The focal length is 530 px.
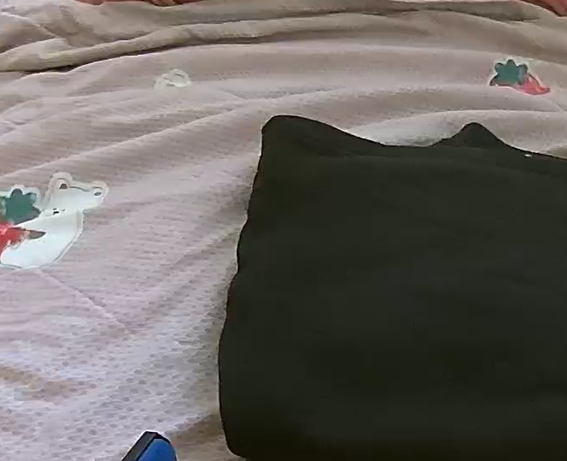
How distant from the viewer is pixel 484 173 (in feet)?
1.002

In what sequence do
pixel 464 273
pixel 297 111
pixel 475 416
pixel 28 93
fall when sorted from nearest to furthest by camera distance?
pixel 475 416 → pixel 464 273 → pixel 297 111 → pixel 28 93

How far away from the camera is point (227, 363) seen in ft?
0.677

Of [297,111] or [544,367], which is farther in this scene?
[297,111]

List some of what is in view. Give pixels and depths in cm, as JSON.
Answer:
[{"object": "black garment", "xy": [541, 314], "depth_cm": 21.6}]

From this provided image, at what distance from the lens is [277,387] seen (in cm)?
19.6

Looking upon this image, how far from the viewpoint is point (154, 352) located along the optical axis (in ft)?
0.806

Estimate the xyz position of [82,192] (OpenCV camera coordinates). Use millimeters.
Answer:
(-140, -29, 348)

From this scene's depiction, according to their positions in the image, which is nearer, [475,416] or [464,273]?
[475,416]

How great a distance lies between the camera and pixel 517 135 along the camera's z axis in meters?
0.368

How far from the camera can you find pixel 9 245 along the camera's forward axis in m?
0.316

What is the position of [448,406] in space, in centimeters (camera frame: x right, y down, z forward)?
(6.2, 6.7, 18.7)

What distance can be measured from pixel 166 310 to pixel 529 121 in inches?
11.91

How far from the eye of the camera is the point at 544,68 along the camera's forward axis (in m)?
0.455

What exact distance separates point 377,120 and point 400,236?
0.155 m

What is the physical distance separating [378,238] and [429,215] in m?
0.034

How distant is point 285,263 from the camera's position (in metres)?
0.249

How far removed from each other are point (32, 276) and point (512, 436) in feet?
0.896
